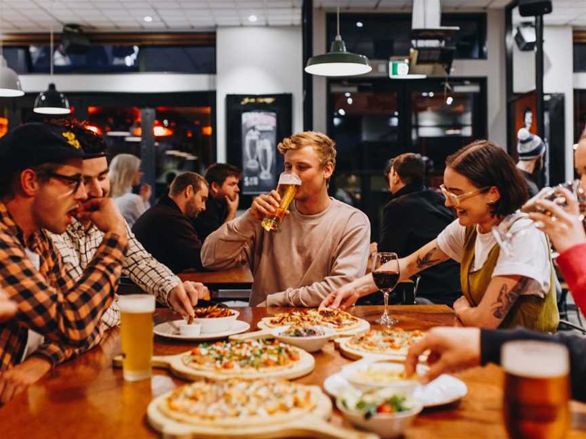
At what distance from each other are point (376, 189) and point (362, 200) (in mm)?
241

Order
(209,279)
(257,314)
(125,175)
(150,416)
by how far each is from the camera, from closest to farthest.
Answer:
1. (150,416)
2. (257,314)
3. (209,279)
4. (125,175)

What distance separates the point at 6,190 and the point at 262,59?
698cm

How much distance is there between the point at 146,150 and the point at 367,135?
3226mm

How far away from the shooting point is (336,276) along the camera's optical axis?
2.74m

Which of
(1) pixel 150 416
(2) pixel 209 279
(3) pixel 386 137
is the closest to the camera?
(1) pixel 150 416

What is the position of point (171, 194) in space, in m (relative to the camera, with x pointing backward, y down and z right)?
(-4.94, -0.21, -1.00)

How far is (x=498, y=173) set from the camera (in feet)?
7.43

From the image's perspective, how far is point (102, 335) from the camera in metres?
2.00

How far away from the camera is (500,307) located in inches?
81.2

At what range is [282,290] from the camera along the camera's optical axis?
2.93 meters

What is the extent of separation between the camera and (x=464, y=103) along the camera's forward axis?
8062mm

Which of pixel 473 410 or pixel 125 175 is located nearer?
pixel 473 410

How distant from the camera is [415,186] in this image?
4.61 meters

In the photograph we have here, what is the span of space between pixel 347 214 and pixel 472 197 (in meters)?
0.84

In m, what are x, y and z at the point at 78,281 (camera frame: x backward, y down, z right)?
(-1.60, 0.17, -0.58)

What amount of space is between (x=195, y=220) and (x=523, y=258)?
3.92m

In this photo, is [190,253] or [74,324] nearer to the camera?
[74,324]

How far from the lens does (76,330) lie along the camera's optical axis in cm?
154

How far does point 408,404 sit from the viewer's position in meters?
1.13

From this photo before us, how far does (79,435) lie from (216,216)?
4649mm

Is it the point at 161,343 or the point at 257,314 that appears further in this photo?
the point at 257,314

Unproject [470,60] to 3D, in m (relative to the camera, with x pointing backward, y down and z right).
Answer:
(-7.95, -2.12, 2.37)
